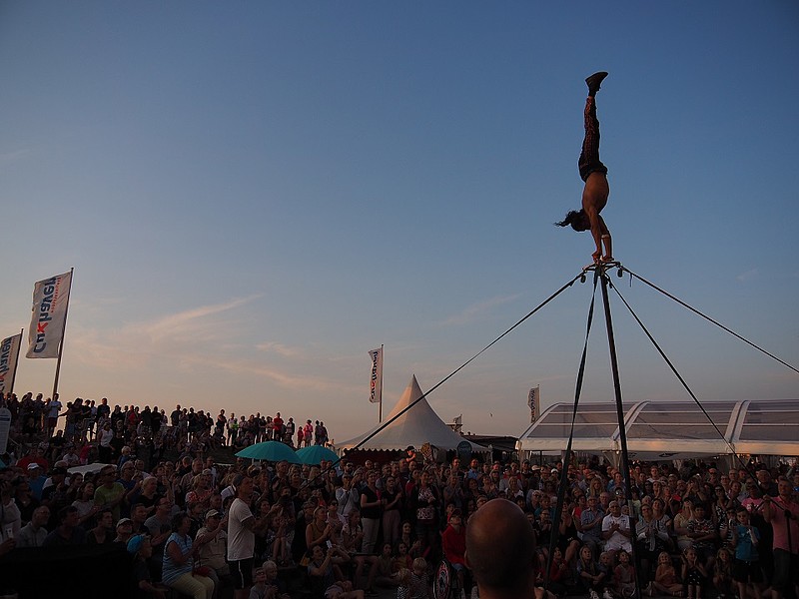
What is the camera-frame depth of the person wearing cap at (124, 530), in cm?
627.1
